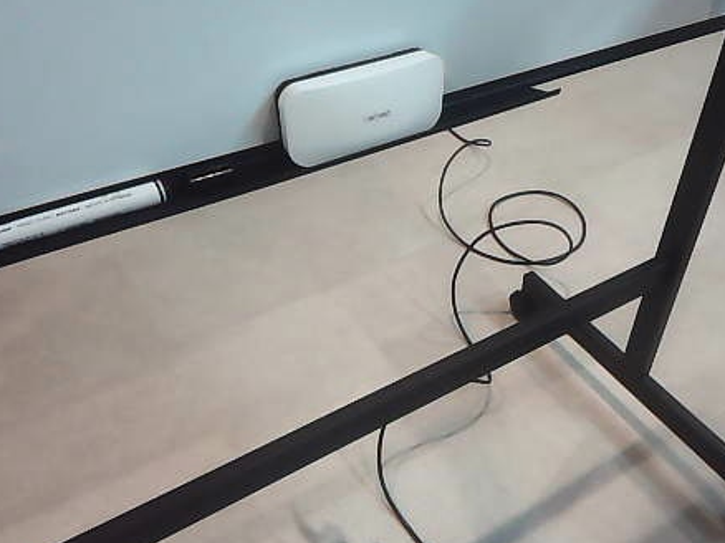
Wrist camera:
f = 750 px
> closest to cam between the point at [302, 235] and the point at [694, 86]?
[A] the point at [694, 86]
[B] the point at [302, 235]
B
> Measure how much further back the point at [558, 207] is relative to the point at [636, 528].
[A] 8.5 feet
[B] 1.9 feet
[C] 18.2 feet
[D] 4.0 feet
B
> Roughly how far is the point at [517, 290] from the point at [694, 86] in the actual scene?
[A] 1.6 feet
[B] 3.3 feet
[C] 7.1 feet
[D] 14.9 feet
B
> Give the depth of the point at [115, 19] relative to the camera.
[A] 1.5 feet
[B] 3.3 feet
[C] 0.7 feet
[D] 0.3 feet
A
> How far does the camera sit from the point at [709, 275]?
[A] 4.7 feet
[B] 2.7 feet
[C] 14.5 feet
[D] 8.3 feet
A
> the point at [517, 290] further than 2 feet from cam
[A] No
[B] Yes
B
